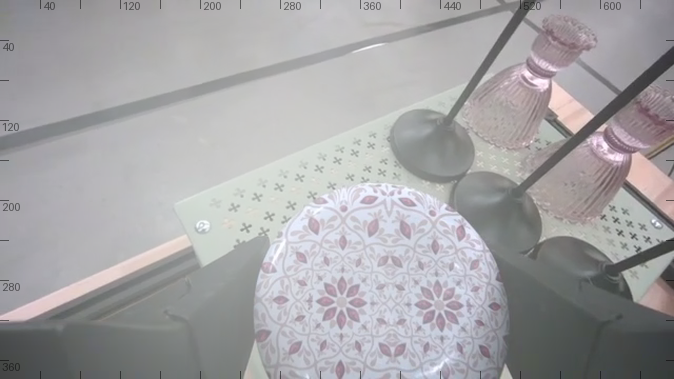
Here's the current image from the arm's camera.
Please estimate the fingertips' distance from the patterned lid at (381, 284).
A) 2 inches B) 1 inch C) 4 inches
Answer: B)
